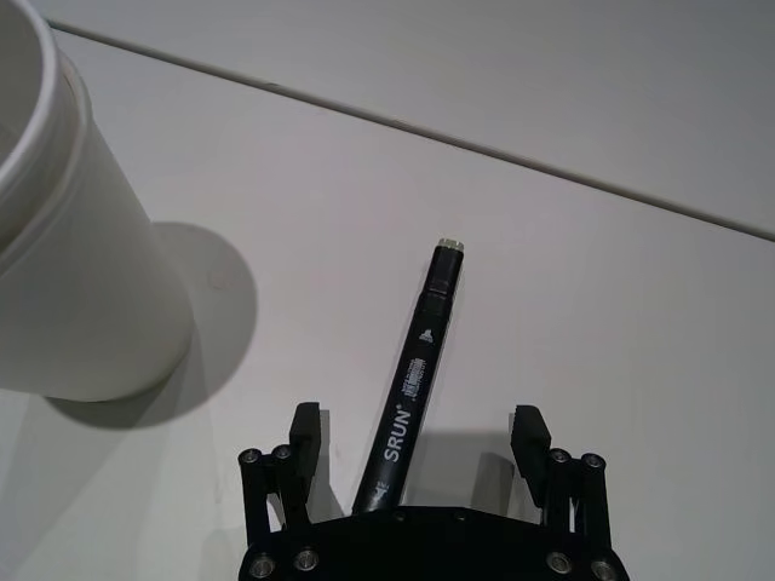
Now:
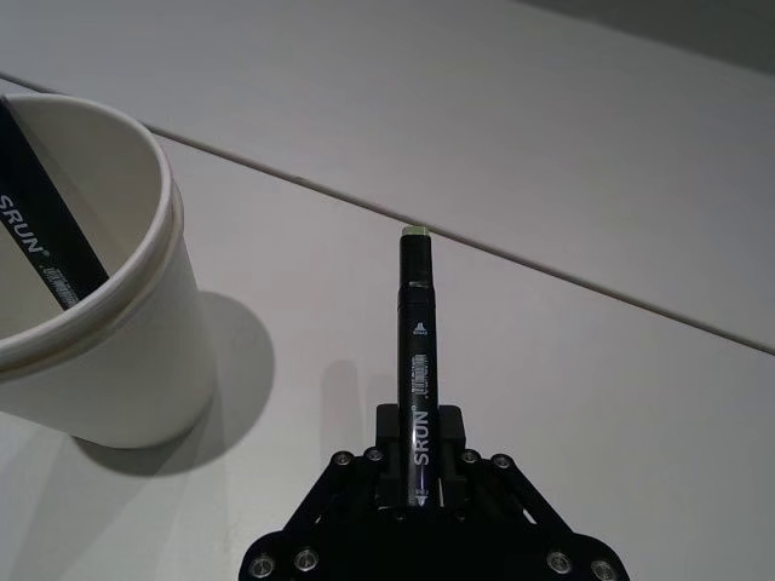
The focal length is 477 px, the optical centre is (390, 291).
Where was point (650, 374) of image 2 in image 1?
[682, 289]
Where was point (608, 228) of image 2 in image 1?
[633, 125]
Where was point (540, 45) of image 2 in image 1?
out of view
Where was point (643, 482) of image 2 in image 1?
[673, 407]
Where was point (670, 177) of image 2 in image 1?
[705, 60]
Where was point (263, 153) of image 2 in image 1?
[230, 58]
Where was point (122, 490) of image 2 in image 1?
[100, 445]
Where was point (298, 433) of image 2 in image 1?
[289, 374]
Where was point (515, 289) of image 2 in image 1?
[526, 201]
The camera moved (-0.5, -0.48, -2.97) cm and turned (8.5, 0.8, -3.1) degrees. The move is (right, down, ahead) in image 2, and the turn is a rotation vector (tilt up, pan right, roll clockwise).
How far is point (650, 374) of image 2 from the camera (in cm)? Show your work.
In image 1: (682, 289)
Lens distortion: small
With the camera's turn undone = (682, 289) rotated by (-8.5, -0.8, 3.1) degrees = (674, 376)
Shift in x = 674 − 650 = 24 px
Pixels from centre = 674 − 390 = 284 px
Depth = (focal length × move right − pixels from centre × move ahead) ÷ shift = (477 × (-0.5) − 284 × (-2.97)) ÷ 24 = (-238.5 − (-843.48)) ÷ 24 = 604.98 ÷ 24 = 25.2 cm
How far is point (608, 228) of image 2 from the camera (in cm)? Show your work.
In image 1: (633, 125)
Lens distortion: small
With the camera's turn undone = (633, 125) rotated by (-8.5, -0.8, 3.1) degrees = (622, 214)
Shift in x = 622 − 608 = 14 px
Pixels from centre = 622 − 390 = 232 px
Depth = (focal length × move right − pixels from centre × move ahead) ÷ shift = (477 × (-0.5) − 232 × (-2.97)) ÷ 14 = (-238.5 − (-689.04)) ÷ 14 = 450.54 ÷ 14 = 32.2 cm
